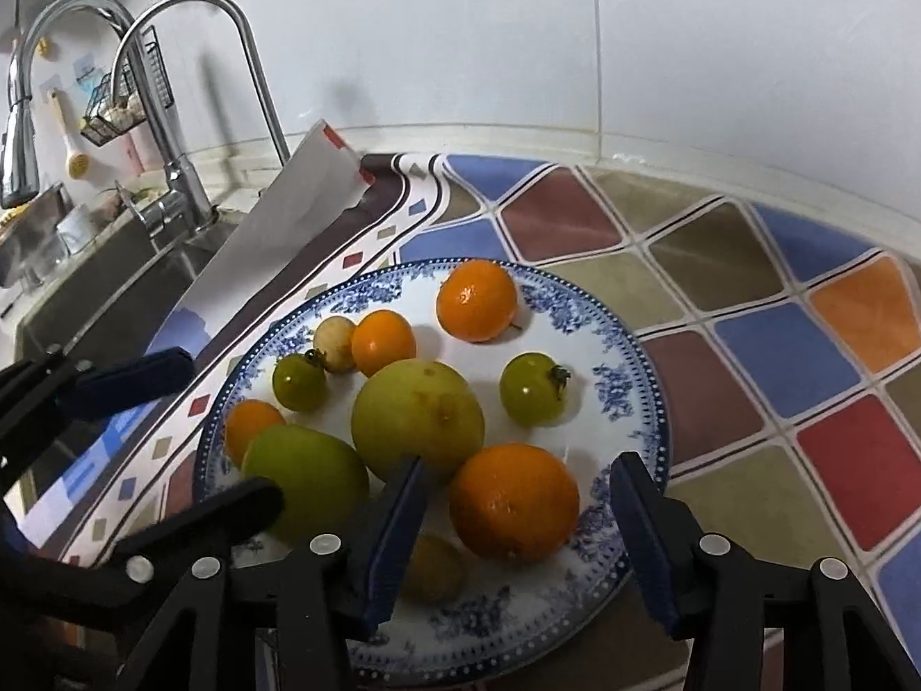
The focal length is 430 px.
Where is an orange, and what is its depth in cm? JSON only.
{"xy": [514, 497], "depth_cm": 12.0}
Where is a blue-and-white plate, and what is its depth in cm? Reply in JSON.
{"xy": [511, 616], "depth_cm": 11.8}
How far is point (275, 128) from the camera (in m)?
0.256
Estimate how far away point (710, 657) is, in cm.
4.6
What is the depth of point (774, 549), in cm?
12.9
